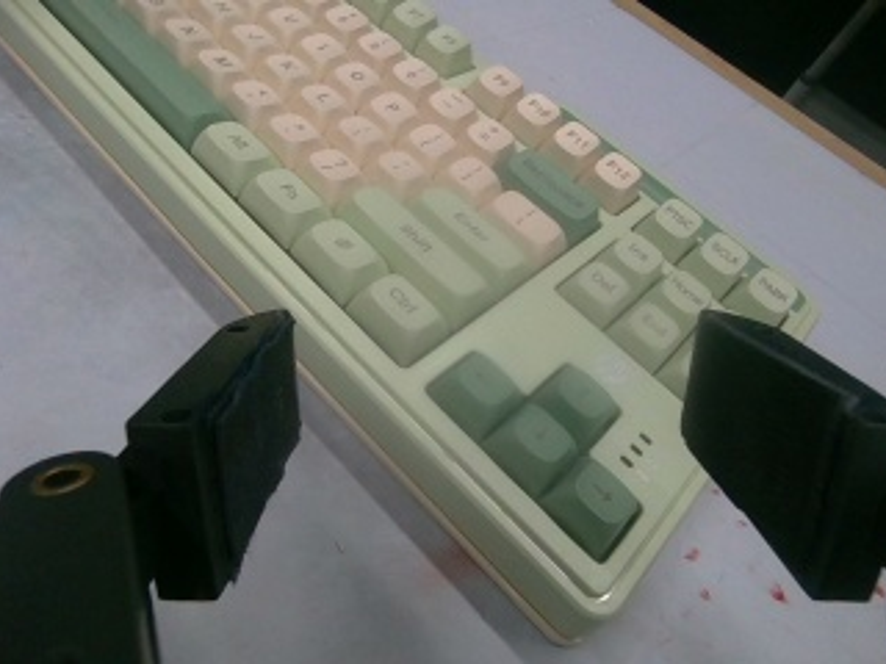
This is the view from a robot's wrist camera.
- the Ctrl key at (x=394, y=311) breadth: 0.02 m.
